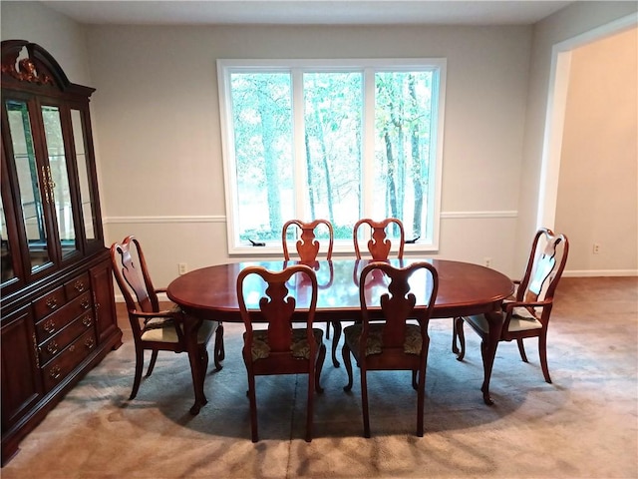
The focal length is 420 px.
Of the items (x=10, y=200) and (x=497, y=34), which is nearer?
(x=10, y=200)

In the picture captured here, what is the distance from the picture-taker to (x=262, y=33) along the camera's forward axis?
3727 mm

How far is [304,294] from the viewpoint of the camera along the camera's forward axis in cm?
229

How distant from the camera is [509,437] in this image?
2150mm

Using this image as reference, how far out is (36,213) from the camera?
94.3 inches

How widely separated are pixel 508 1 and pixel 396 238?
221 cm

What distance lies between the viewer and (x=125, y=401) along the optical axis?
2508 millimetres

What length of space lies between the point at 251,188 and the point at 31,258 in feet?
7.08

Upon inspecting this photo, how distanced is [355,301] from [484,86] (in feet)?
9.23

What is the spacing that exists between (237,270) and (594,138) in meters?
3.94

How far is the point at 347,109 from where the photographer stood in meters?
4.02

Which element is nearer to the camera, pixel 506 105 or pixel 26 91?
pixel 26 91

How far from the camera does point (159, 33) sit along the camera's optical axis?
370 centimetres

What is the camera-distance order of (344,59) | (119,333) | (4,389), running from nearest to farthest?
(4,389) < (119,333) < (344,59)

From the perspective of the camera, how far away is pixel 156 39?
3.71 meters

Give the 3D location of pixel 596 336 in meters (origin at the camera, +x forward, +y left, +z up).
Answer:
(3.26, -2.16, -0.75)

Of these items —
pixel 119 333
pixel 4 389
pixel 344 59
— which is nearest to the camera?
pixel 4 389

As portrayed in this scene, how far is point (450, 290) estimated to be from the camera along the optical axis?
2357 millimetres

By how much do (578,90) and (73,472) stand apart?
16.7 ft

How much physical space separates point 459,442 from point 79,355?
235 cm

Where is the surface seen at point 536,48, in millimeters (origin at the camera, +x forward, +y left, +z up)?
(3791, -1965, 1722)

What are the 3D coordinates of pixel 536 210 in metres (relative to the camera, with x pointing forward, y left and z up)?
(3.89, -2.01, 0.27)

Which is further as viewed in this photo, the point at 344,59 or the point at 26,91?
the point at 344,59
